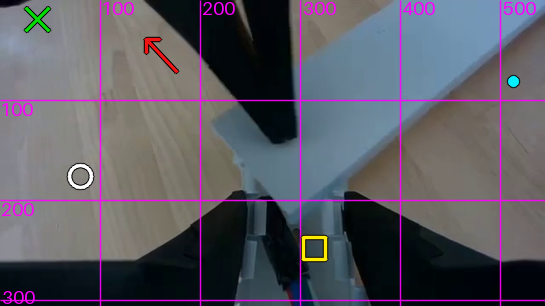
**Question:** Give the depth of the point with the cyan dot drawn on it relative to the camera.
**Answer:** 6.0 inches

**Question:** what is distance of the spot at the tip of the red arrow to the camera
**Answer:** 7.8 inches

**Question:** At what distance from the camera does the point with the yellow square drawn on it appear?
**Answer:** 4.6 inches

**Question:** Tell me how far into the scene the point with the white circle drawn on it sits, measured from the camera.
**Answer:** 6.4 inches

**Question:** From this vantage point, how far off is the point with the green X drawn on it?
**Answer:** 8.7 inches

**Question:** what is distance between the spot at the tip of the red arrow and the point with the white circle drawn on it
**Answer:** 4.1 inches

